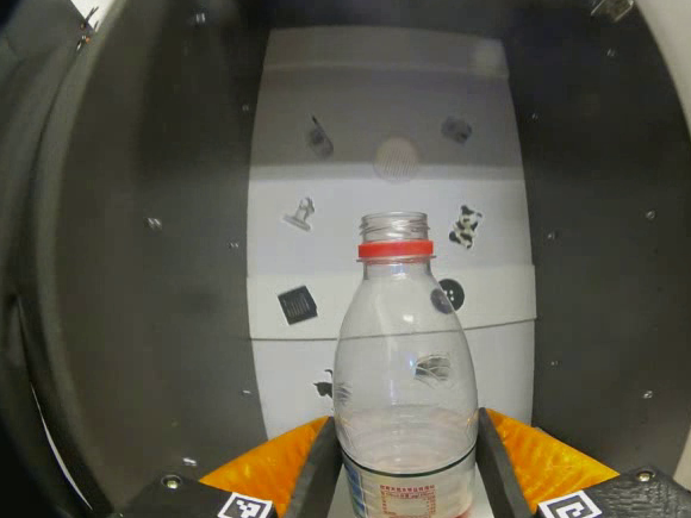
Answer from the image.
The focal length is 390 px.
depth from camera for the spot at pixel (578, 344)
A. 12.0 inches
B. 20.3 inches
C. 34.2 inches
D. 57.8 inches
A
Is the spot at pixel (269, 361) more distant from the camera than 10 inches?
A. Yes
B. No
A
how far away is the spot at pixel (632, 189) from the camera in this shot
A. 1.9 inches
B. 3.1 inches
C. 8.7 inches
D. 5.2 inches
C
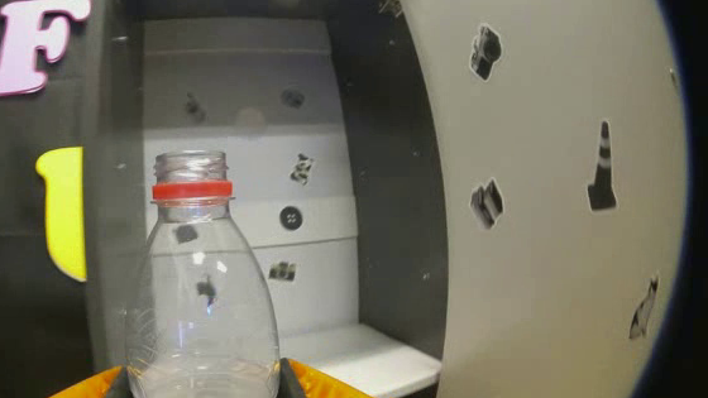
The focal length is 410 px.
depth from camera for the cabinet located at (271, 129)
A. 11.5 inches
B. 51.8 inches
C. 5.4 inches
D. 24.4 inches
D
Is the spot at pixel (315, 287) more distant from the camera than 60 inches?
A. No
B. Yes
A
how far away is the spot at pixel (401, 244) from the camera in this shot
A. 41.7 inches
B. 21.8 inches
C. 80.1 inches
B
